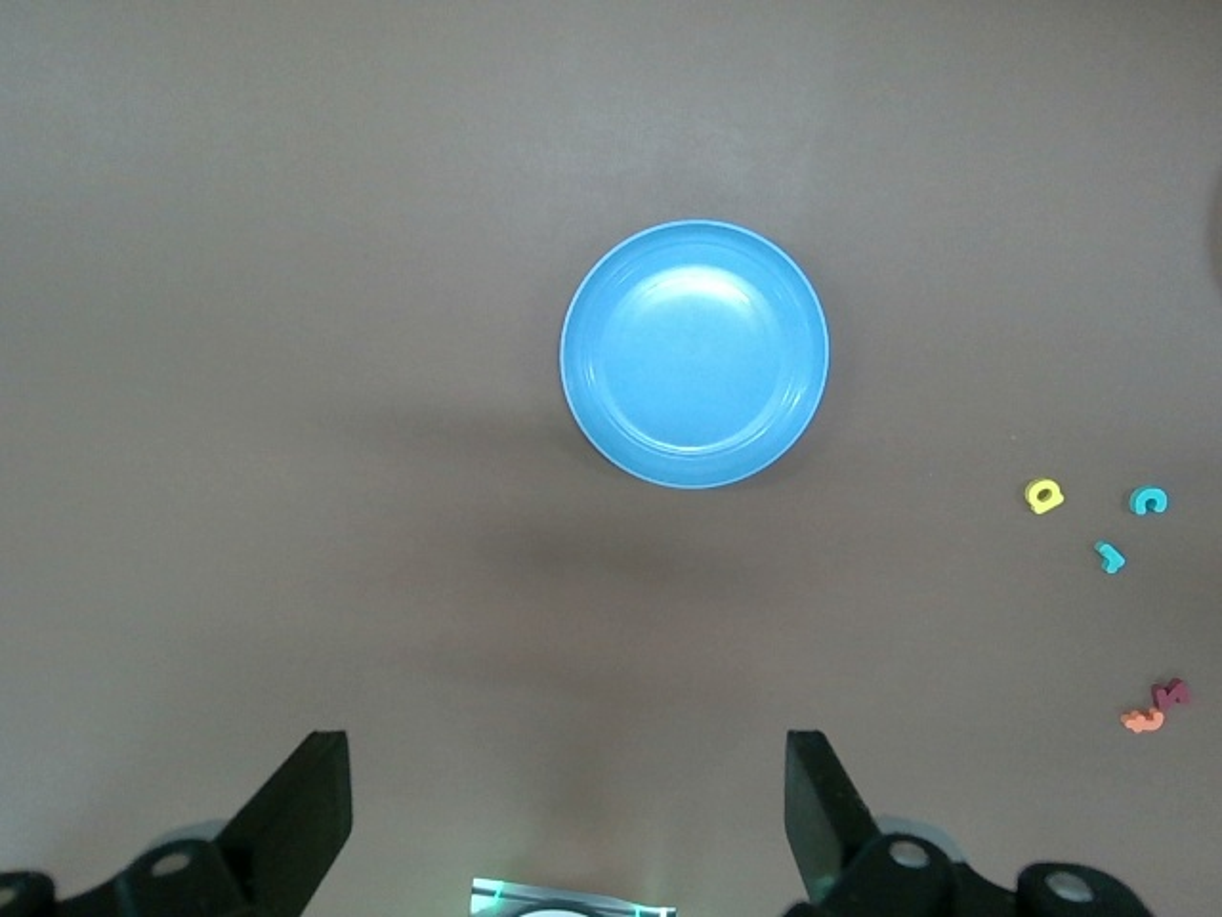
range to the blue plate (mm): 561
width of the blue plate (mm): 197
